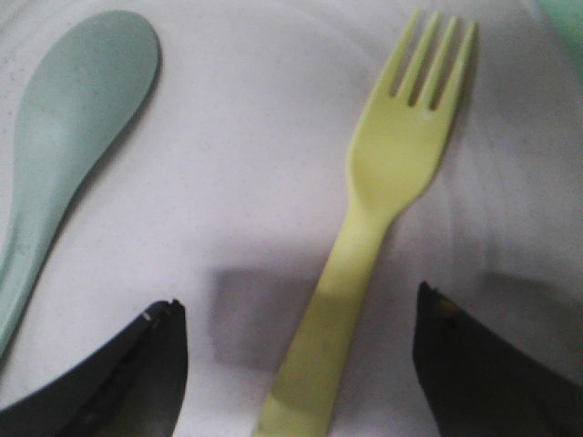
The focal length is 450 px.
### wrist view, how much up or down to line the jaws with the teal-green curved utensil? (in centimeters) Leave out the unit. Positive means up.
+5.8

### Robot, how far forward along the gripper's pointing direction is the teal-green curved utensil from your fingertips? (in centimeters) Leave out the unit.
4.6

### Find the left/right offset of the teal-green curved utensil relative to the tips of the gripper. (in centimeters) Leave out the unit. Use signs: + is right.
-6.5

